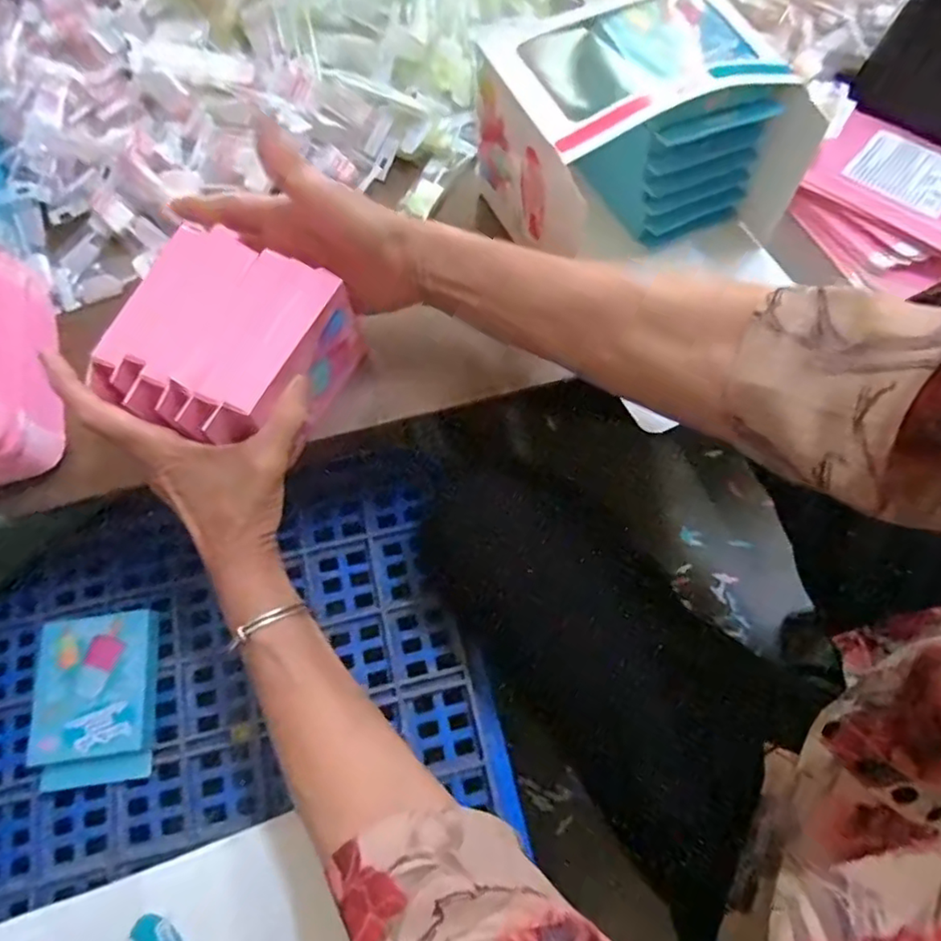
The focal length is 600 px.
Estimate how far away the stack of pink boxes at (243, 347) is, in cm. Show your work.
Endpoints: (129, 296), (343, 387)
True size ≈ 14.6 cm
Size in pixels = sqrt((343 - 129)^2 + (387 - 296)^2) = 233 px
Distance = focal length * true size / size in pixels = 600 * 14.6 / 233 = 37.6 cm
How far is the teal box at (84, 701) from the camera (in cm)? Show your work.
Endpoints: (92, 616), (92, 786)
True size ≈ 12.9 cm
Size in pixels = 786 - 616 = 170 px
Distance = focal length * true size / size in pixels = 600 * 12.9 / 170 = 45.5 cm
